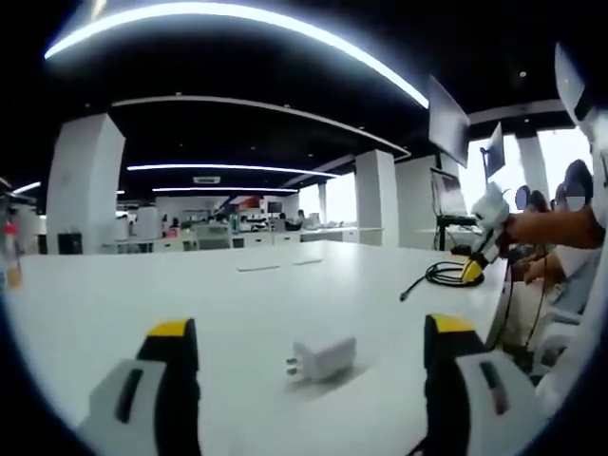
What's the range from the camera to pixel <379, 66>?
1536 millimeters
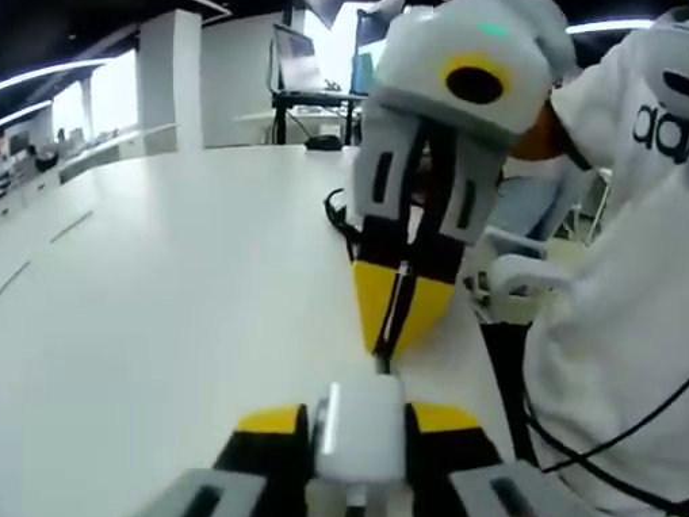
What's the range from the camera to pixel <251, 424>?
84 millimeters
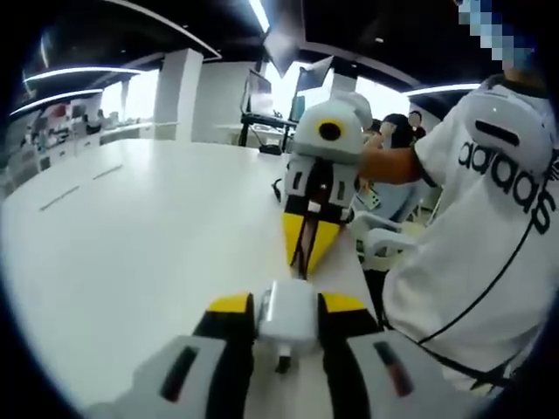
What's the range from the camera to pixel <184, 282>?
137 millimeters
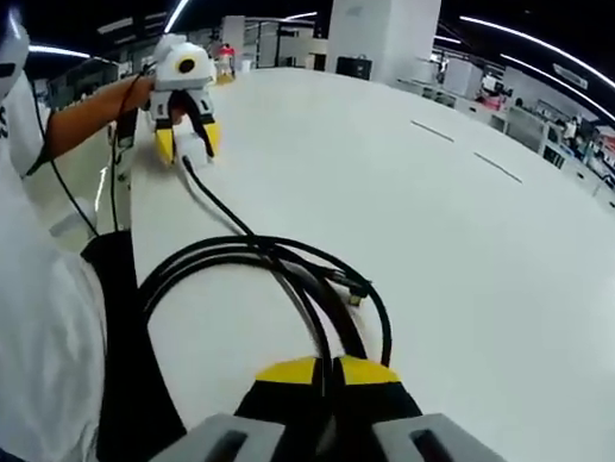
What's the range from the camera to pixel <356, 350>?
124 millimeters
